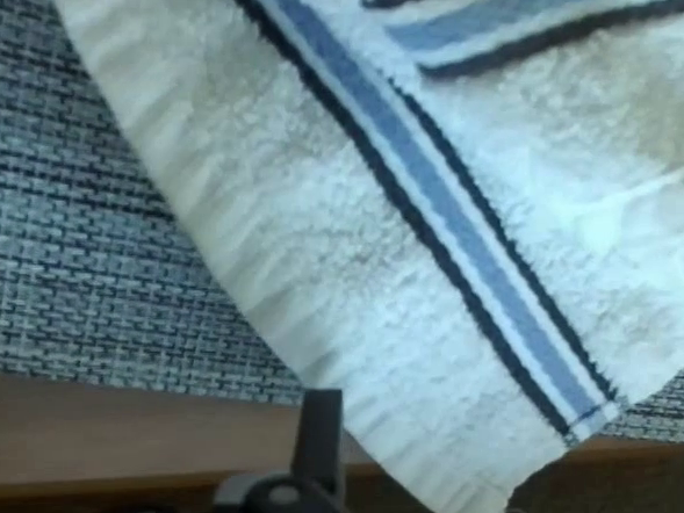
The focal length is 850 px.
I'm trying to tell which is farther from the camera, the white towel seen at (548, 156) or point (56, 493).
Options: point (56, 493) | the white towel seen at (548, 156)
point (56, 493)

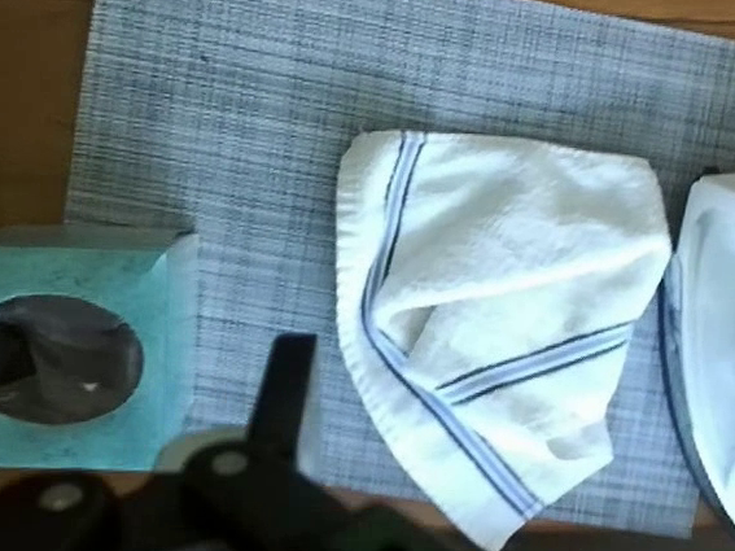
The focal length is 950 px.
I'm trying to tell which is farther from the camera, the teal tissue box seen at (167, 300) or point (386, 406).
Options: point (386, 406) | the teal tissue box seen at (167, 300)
point (386, 406)

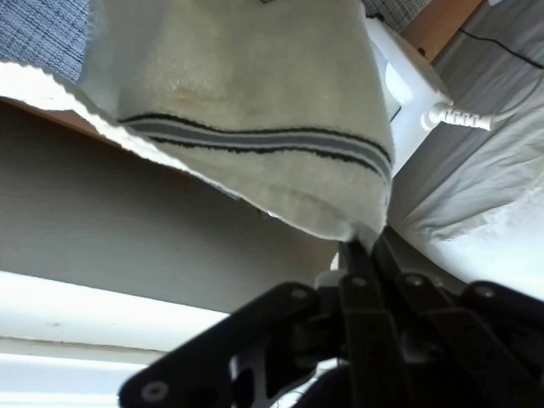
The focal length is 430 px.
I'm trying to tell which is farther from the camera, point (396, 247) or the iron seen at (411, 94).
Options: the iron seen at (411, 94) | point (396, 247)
point (396, 247)

